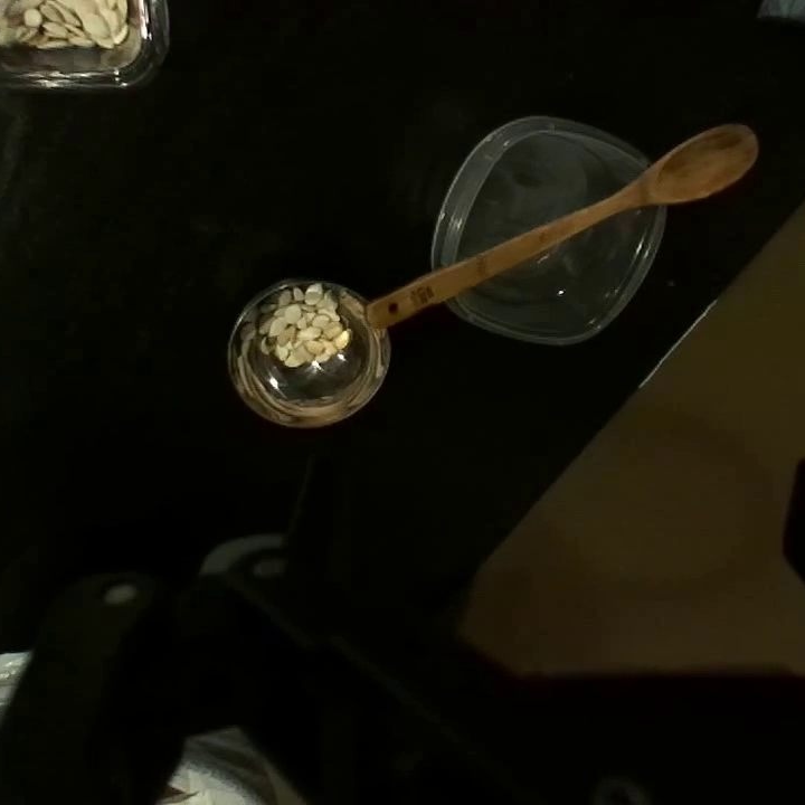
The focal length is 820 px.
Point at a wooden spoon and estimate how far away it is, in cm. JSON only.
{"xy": [695, 171], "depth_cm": 58.5}
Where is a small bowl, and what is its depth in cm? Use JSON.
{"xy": [308, 395], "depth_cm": 65.9}
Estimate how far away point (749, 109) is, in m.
0.677
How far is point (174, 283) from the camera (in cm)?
62.8
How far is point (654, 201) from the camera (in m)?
0.586
